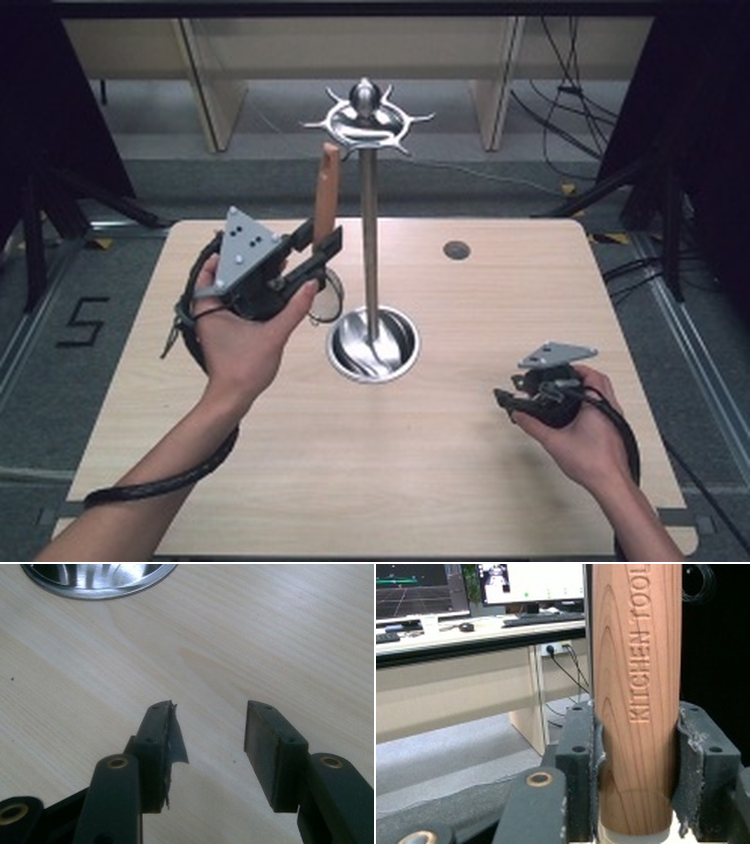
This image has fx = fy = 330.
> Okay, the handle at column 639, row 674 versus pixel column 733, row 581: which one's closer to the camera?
The handle at column 639, row 674
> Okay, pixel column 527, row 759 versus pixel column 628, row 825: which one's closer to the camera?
Pixel column 628, row 825
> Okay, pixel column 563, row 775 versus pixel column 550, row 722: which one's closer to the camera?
Pixel column 563, row 775
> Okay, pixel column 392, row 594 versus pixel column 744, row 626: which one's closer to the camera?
Pixel column 744, row 626
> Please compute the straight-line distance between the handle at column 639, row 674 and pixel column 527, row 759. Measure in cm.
196.3 centimetres
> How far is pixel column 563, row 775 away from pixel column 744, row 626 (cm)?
113.5 centimetres
